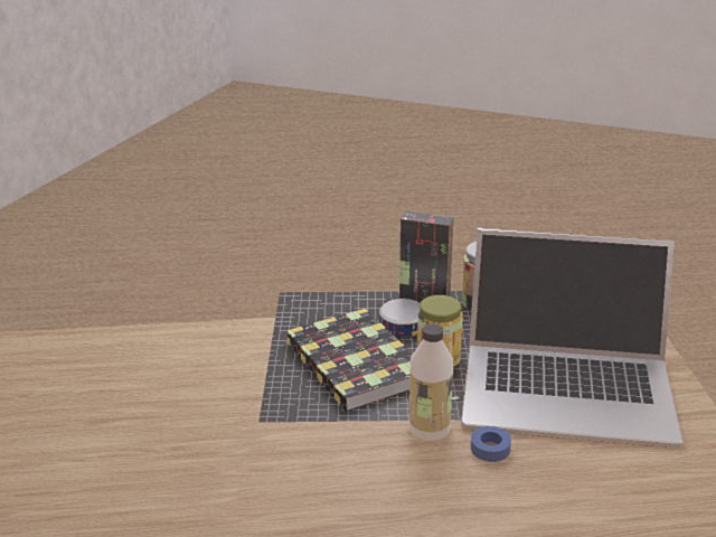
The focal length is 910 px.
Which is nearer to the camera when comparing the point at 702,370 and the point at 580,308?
the point at 580,308

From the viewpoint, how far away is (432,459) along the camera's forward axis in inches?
51.69

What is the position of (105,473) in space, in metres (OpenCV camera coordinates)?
(-0.356, 0.290, 1.299)

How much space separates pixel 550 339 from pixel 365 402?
0.345 m

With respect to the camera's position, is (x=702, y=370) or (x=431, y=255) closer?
(x=431, y=255)

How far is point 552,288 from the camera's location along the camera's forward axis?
1528mm

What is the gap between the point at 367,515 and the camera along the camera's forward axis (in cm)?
121.5

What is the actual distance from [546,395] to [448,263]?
0.325m

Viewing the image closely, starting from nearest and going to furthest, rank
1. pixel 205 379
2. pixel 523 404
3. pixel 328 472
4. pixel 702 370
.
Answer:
1. pixel 328 472
2. pixel 523 404
3. pixel 205 379
4. pixel 702 370

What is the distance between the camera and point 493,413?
1.386m

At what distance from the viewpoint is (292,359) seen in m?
1.545

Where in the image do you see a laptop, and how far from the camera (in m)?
[571,338], 1.526 m

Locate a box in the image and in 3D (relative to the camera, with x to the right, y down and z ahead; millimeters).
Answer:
(425,255), at (122, -23, 1633)

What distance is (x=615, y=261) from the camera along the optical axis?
4.954 ft

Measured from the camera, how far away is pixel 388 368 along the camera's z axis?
57.95 inches

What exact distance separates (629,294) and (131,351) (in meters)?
0.852

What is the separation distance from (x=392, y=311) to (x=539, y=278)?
268mm

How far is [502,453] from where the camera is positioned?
130.2 cm

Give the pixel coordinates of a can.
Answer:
(401, 317)

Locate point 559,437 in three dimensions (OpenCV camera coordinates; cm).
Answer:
(30.3, 25.4, 134.9)

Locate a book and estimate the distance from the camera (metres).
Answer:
(354, 358), 1.499 metres
